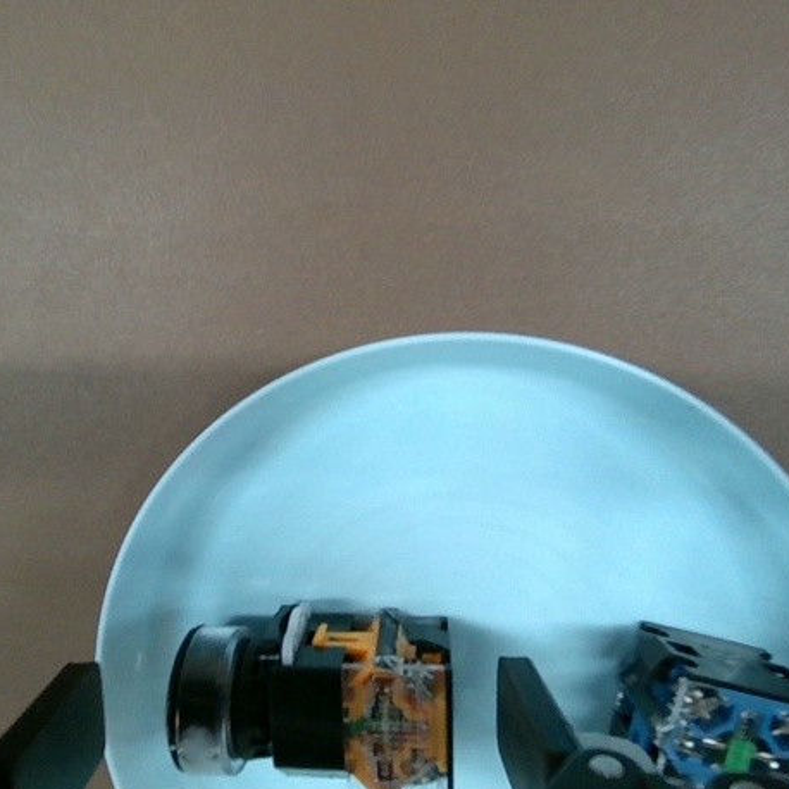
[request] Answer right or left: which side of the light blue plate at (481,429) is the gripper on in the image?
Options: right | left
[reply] left
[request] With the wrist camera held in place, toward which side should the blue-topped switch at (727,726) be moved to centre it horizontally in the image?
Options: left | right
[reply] left
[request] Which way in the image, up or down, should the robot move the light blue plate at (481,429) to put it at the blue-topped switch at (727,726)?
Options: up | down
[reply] down
